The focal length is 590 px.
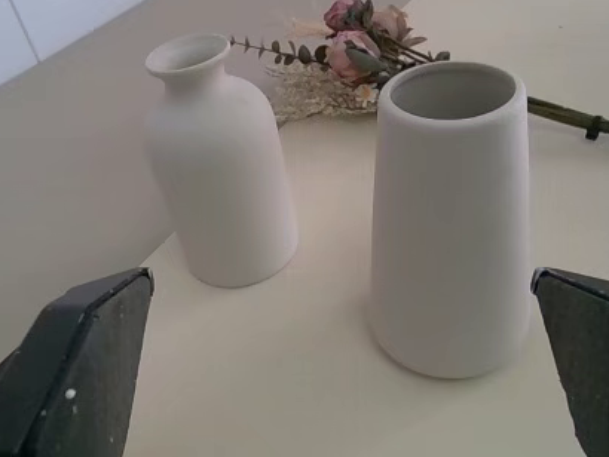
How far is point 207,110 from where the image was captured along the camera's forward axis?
299mm

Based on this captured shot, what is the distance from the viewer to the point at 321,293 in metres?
0.347

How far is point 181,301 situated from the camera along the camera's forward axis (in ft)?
1.188

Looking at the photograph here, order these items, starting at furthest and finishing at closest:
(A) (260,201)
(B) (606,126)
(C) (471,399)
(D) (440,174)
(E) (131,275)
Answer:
(B) (606,126) > (A) (260,201) > (C) (471,399) > (D) (440,174) > (E) (131,275)

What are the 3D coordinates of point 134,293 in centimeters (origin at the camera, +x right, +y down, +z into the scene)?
(-2.7, 1.0, 9.1)

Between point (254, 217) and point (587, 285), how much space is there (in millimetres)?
255

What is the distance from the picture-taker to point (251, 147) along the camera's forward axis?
314 millimetres

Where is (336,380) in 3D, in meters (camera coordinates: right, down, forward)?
(0.017, 0.079, 0.296)

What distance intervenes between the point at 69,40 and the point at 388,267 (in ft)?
2.209

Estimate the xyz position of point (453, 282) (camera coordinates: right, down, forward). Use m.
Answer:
(0.063, 0.023, 0.245)

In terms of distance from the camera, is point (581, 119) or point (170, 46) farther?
point (581, 119)

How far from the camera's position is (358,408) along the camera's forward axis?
0.922 feet

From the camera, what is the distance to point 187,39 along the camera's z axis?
314 millimetres

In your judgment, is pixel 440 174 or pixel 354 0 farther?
pixel 354 0

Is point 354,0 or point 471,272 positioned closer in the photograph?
point 471,272

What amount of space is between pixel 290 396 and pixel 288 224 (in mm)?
111

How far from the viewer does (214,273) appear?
1.167ft

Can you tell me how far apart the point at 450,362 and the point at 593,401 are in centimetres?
19.3

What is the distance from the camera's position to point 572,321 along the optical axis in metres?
0.091

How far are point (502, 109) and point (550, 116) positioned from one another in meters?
0.243

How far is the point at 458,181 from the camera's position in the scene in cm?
22.0

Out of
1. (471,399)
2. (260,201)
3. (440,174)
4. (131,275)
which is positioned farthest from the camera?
(260,201)

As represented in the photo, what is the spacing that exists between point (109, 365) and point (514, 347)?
24.3cm
